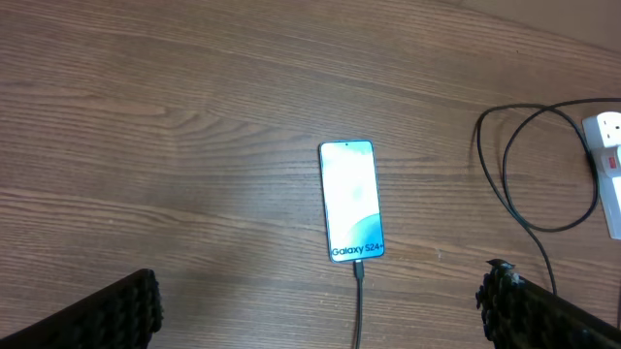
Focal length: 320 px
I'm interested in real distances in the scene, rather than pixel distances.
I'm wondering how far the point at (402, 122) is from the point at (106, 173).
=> 15.3 inches
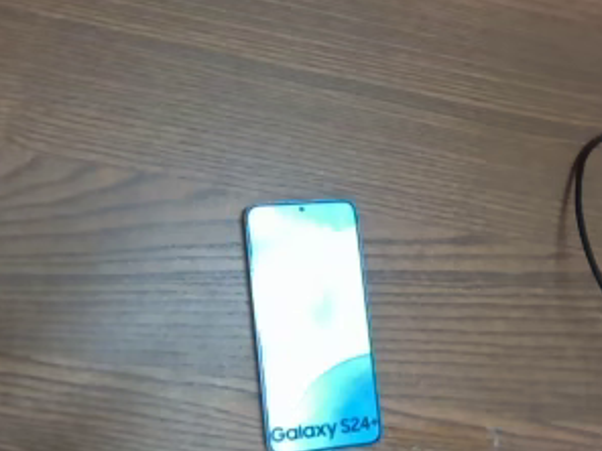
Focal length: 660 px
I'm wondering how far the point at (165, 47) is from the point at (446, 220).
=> 8.7 inches
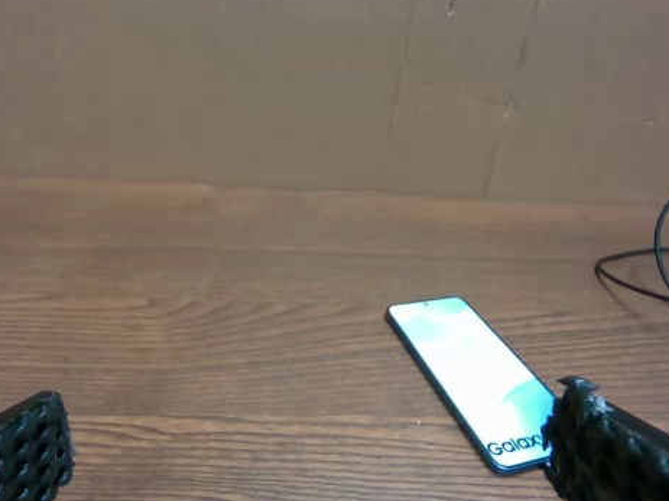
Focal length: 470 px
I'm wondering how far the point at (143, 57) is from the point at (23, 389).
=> 15.5 inches
